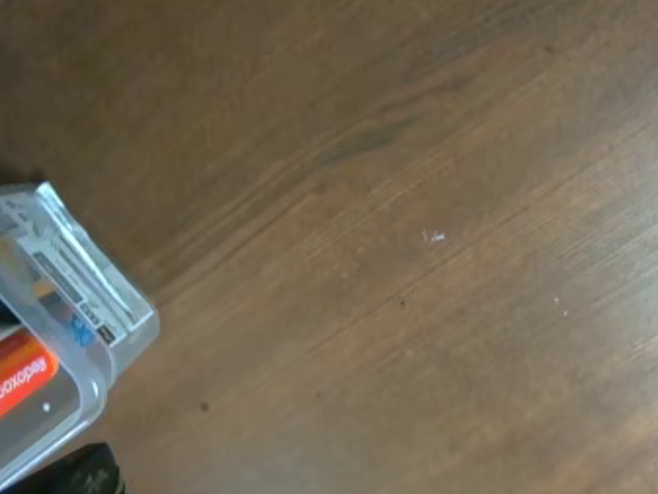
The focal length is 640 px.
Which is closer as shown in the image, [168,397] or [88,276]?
[88,276]

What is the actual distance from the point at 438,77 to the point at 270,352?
18.7 cm

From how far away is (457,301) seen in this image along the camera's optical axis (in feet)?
1.19

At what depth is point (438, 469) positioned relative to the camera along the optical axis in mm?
390

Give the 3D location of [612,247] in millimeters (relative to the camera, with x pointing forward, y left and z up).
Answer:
(339, -160, 0)

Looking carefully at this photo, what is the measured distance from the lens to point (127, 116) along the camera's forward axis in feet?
1.21

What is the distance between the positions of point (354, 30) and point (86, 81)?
149 millimetres

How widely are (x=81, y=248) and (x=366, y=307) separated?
158 millimetres

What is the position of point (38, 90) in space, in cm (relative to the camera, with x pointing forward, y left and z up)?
(37.3, 15.6, 8.5)

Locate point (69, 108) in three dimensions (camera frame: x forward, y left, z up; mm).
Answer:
(372, 140, 76)

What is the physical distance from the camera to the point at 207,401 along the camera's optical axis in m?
0.40

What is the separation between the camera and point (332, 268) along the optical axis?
0.37 meters

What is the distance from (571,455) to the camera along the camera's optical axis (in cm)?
37.4

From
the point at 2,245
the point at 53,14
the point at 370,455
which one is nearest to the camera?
the point at 2,245

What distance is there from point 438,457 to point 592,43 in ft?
0.85

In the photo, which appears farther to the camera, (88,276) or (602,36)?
(88,276)

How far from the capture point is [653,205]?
0.33 meters

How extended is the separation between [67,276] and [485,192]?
0.22 m

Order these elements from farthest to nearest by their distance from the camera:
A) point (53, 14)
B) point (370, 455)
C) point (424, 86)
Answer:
1. point (370, 455)
2. point (53, 14)
3. point (424, 86)

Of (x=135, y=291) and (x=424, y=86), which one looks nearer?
(x=424, y=86)

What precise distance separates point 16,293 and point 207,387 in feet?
0.46

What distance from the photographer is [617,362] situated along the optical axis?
354 mm

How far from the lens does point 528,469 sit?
0.38m
